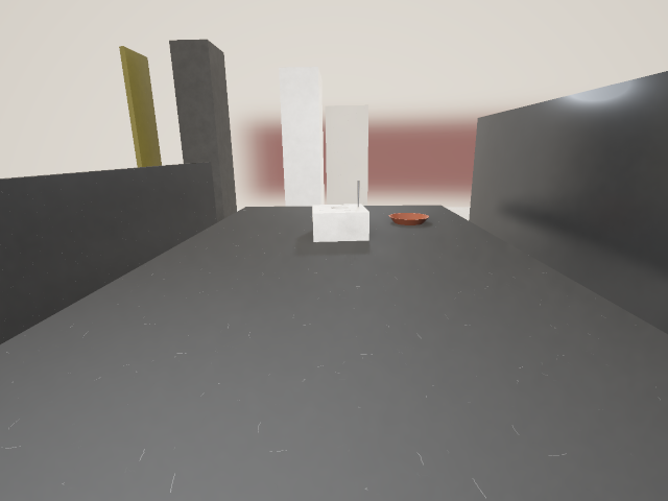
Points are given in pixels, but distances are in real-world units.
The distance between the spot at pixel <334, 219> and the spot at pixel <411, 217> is 36.2 centimeters.
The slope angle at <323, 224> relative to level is 90°.
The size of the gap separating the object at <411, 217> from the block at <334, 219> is 11.1 centimeters.
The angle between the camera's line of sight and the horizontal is 15°.
